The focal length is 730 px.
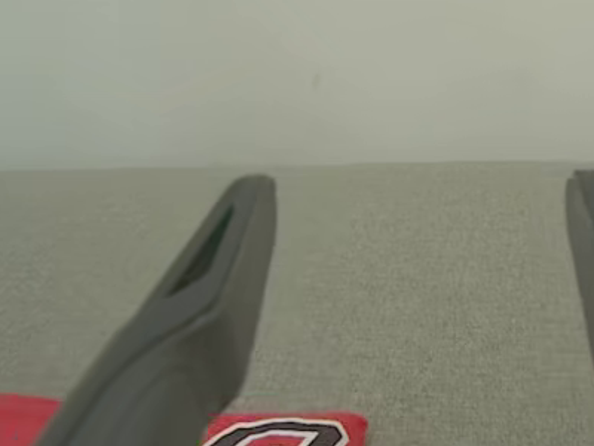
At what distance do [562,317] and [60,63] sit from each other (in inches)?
21.29

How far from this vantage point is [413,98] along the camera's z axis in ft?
2.060

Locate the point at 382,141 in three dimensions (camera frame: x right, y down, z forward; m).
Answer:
(0.077, -0.074, 0.655)

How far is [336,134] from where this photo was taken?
2.181ft

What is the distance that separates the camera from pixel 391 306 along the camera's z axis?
33.8cm

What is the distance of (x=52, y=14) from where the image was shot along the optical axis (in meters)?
0.679

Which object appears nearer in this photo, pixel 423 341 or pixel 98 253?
pixel 423 341

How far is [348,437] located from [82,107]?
0.540 m

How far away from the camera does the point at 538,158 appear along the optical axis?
623 millimetres

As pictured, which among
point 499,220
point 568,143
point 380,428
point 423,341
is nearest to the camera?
point 380,428

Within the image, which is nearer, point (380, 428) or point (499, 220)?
point (380, 428)

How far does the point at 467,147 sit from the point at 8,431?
46.0cm

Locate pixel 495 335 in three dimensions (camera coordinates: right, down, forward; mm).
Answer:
(85, 48, 307)

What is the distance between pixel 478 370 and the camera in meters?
0.291

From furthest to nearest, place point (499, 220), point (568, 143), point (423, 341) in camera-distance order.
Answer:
point (568, 143) > point (499, 220) > point (423, 341)

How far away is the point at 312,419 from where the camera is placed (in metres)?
0.257

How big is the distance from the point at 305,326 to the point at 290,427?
8.7 cm

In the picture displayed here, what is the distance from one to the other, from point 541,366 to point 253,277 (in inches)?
8.70

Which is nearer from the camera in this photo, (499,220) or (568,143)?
(499,220)

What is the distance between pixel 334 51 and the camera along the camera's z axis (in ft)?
2.056

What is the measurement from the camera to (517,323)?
0.311 meters

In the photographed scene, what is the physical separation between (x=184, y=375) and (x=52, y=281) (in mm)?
344

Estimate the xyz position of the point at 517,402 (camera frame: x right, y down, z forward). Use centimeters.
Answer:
(8.4, 6.9, 27.3)
